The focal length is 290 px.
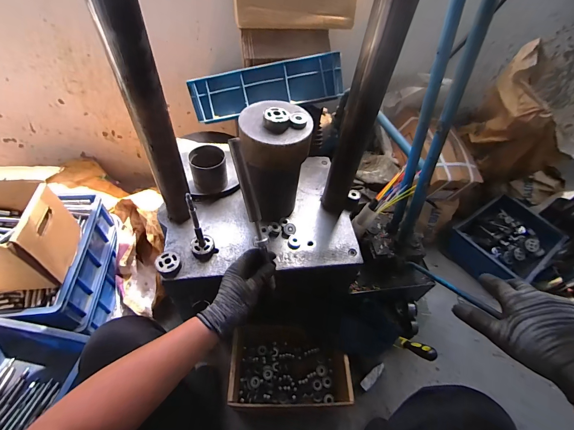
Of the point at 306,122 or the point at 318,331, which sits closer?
the point at 306,122

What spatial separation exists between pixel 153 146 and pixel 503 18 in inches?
49.11

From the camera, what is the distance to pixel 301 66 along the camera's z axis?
773 mm

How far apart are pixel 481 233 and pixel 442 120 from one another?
858mm

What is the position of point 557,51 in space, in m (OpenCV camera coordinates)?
(1.058, -0.641, 1.126)

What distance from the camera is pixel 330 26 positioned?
755 millimetres

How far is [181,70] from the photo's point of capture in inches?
39.47

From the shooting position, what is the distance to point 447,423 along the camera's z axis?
1.609ft

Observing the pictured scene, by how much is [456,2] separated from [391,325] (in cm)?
77.9

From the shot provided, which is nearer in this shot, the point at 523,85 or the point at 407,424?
the point at 407,424

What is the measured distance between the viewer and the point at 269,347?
2.956ft

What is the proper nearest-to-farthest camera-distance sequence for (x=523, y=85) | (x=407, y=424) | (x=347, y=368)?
(x=407, y=424), (x=347, y=368), (x=523, y=85)

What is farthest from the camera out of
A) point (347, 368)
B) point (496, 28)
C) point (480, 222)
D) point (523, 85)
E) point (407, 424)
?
point (480, 222)

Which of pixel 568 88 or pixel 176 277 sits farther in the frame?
pixel 568 88

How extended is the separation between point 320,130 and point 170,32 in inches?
22.36

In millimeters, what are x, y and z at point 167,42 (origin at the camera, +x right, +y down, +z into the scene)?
(-386, -556, 927)

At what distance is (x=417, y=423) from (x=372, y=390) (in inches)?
14.36

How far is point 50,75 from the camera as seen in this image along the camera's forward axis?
0.925 metres

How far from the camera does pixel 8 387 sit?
68.2 centimetres

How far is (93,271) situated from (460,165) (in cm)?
126.9

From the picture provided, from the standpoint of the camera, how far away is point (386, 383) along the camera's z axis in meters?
0.882

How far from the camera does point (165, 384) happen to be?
41.4 centimetres

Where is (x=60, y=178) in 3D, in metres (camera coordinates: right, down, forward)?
(-0.850, -0.138, 1.080)
